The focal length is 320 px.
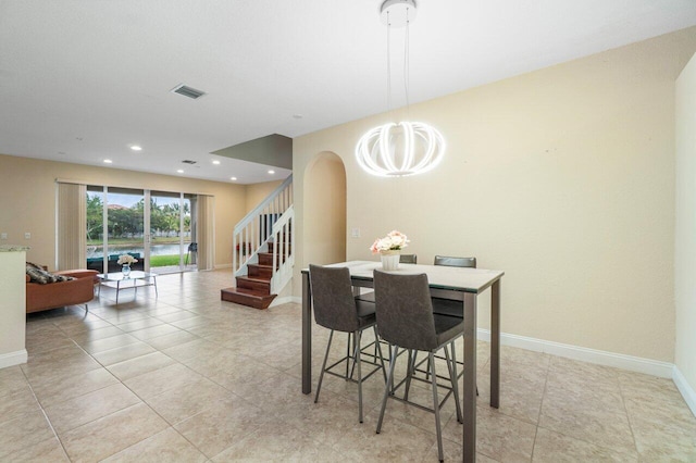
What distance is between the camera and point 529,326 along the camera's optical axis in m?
3.20

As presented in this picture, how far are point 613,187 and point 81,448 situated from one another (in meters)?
4.25

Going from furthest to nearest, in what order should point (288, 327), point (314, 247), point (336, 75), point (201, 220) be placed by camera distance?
1. point (201, 220)
2. point (314, 247)
3. point (288, 327)
4. point (336, 75)

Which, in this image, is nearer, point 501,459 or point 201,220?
point 501,459

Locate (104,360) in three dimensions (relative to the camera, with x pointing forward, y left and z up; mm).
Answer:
(2957, 2264, -1200)

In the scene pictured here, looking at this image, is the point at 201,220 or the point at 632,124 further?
the point at 201,220

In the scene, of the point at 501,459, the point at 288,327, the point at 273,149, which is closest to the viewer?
the point at 501,459

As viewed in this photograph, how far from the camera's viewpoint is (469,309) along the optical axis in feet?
5.60

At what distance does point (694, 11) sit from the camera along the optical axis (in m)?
2.29

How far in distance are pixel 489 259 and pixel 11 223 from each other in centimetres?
877

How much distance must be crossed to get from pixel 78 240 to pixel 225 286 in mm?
3654

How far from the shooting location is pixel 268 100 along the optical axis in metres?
3.79

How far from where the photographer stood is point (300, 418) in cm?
207

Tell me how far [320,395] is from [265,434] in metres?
0.54

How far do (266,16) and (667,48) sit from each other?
3.19m

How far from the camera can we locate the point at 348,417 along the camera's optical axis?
6.82ft

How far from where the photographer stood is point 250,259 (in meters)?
5.77

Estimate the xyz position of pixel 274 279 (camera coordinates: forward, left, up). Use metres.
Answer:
(5.10, 1.18, -0.78)

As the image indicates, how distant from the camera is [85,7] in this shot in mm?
2168

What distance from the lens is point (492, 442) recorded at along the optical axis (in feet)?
6.01

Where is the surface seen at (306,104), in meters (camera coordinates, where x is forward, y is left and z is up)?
(3.92, 0.52, 1.57)

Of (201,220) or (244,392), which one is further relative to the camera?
(201,220)

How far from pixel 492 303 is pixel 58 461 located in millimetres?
2703
